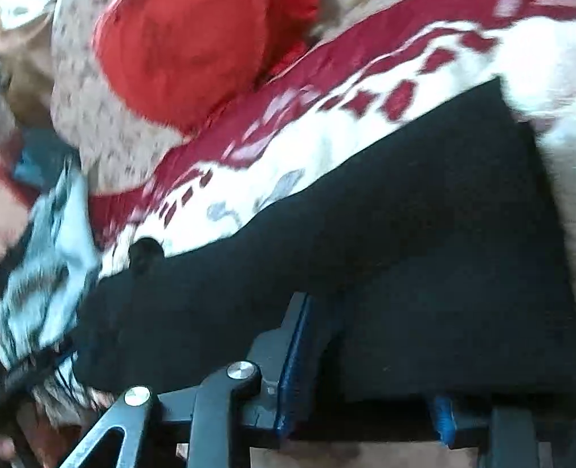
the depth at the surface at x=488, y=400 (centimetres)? 6.2 cm
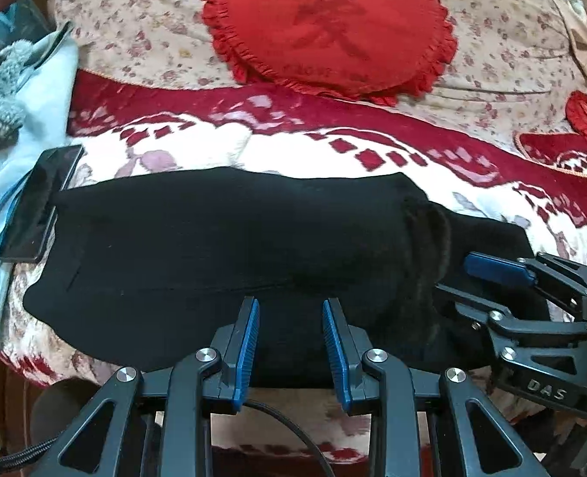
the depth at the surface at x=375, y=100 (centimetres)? 41.0 cm
